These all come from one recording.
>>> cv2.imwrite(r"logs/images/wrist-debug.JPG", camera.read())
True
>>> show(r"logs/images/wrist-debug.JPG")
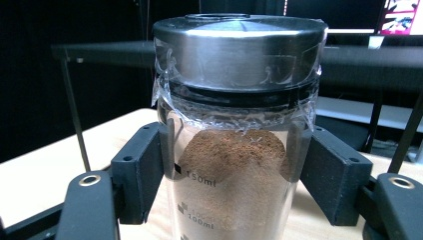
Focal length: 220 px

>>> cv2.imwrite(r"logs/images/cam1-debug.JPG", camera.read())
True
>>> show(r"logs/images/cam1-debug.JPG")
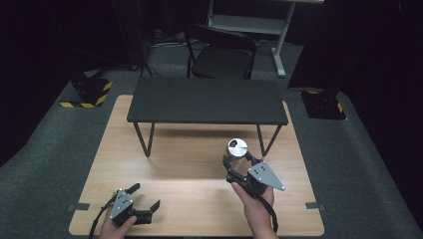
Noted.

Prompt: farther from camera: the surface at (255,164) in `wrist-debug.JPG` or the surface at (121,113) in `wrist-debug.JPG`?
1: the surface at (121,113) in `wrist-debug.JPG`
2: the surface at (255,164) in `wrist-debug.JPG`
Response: 1

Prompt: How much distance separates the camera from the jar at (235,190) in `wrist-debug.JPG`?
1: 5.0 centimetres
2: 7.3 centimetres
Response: 2

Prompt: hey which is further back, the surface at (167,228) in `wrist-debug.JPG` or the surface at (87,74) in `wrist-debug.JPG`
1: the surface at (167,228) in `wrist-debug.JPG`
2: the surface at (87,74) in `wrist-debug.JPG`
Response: 2

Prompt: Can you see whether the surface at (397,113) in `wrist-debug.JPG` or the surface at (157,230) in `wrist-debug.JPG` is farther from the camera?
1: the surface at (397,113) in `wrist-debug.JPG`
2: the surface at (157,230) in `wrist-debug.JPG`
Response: 1

